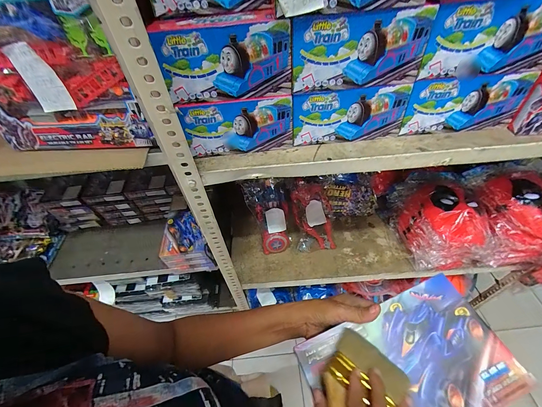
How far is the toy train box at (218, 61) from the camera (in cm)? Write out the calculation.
Edges: (157, 60), (290, 45)
True size ≈ 18.9 cm
Apparent size = sqrt((290 - 157)^2 + (60 - 45)^2) = 134 px
Focal length ≈ 250 px
Depth = focal length * true size / apparent size = 250 * 18.9 / 134 = 35.3 cm
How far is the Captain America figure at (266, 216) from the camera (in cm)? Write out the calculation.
Edges: (259, 178), (282, 251)
True size ≈ 22.8 cm
Apparent size = sqrt((282 - 259)^2 + (251 - 178)^2) = 77 px
Depth = focal length * true size / apparent size = 250 * 22.8 / 77 = 74.0 cm
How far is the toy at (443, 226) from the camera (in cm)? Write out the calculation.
Edges: (443, 172), (443, 270)
True size ≈ 27.1 cm
Apparent size = 270 - 172 = 98 px
Depth = focal length * true size / apparent size = 250 * 27.1 / 98 = 69.1 cm
